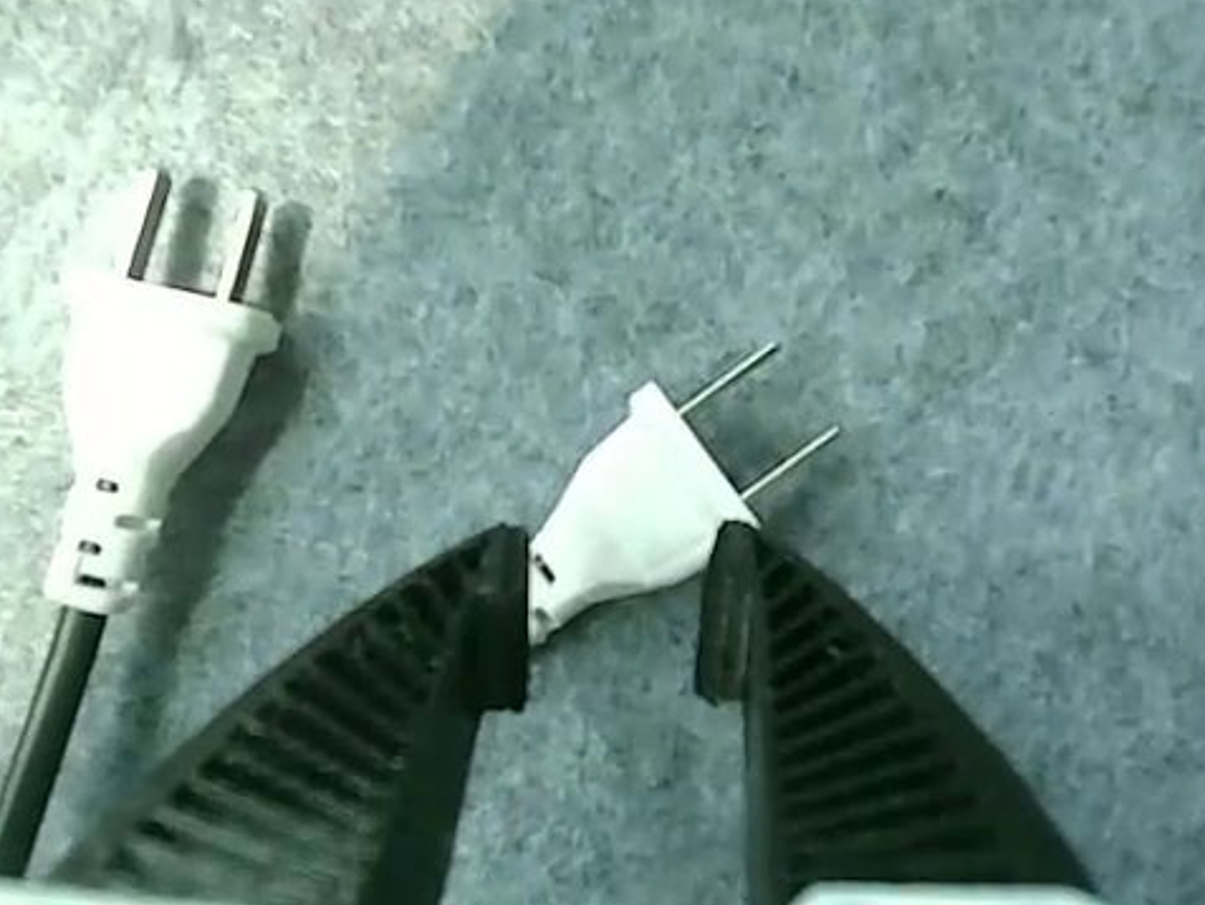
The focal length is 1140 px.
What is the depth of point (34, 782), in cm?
14.4
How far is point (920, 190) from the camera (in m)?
0.163
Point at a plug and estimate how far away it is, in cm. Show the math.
Position in the image: (157, 357)
Endpoints: (65, 386), (236, 400)
Apparent size = √((236 − 65)² + (400 − 386)²) = 172 px
Real size ≈ 2.2 cm
Depth = focal length × real size ÷ apparent size = 1140 × 2.2 ÷ 172 = 14.6 cm
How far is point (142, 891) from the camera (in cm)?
8.0
